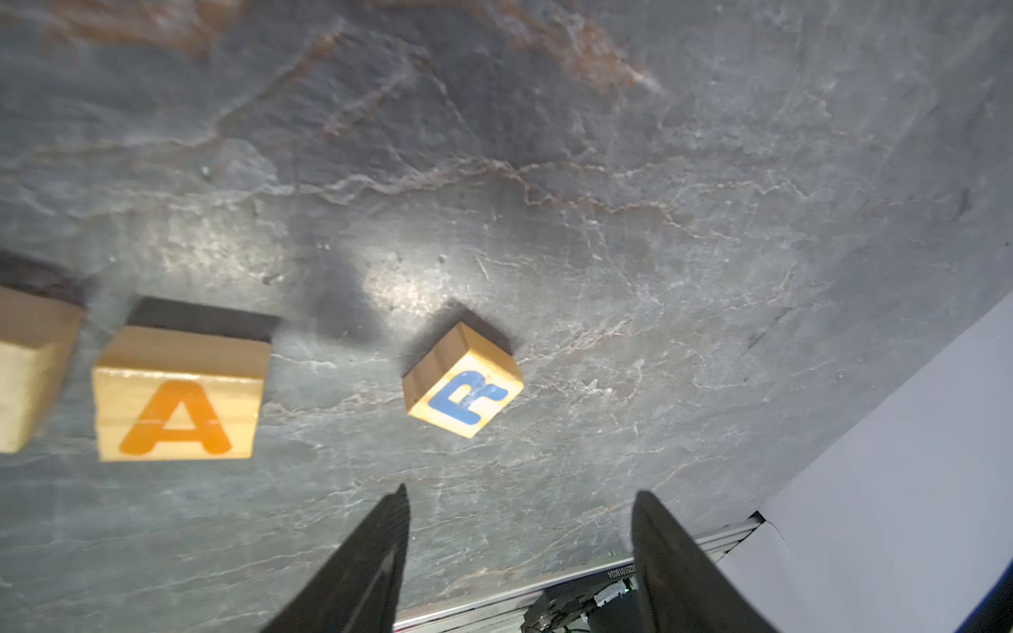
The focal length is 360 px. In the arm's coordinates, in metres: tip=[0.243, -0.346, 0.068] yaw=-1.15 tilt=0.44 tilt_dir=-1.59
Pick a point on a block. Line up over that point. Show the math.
Block: at (466, 381)
Spot straight below the gripper: (468, 407)
Offset right in the picture: about 0.001 m
Offset up in the picture: about 0.012 m
Picture right, in the arm's axes = (cos(yaw), sin(yaw)) = (cos(-1.15), sin(-1.15)) = (0.408, -0.913)
Picture up, in the arm's axes = (-sin(yaw), cos(yaw)) = (0.913, 0.408)
Move = offset right * picture right + offset up * picture up = 0.001 * (0.408, -0.913) + 0.012 * (0.913, 0.408) = (0.011, 0.004) m
New position = tip + move = (0.243, -0.346) + (0.011, 0.004) = (0.254, -0.342) m
Length of the move = sqrt(0.011^2 + 0.004^2) = 0.012 m
Lined up to begin with (within 0.02 m)? 0.012 < 0.02, so yes
